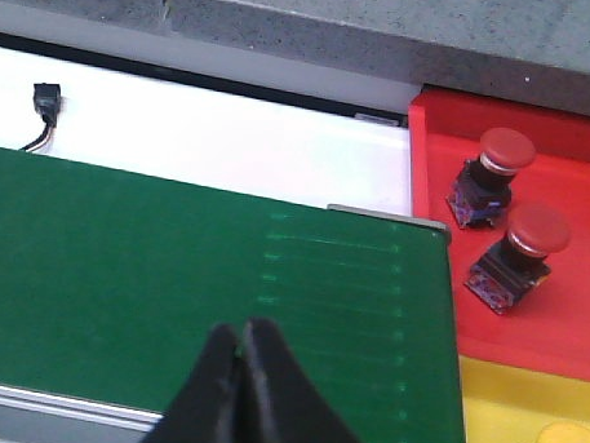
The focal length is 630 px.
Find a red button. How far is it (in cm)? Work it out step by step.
Position in the image: (505, 147)
Opposite edges: (482, 148), (535, 148)
Apparent size = 535 − 482 = 53 px
Actual size ≈ 3.6 cm
Distance from the camera = focal length × actual size ÷ apparent size = 630 × 3.6 ÷ 53 = 42.8 cm
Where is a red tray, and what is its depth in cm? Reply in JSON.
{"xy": [585, 326], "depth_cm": 43.6}
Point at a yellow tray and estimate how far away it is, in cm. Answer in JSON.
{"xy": [510, 403], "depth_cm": 39.1}
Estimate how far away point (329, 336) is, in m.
0.338
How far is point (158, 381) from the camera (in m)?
0.311
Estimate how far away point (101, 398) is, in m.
0.303
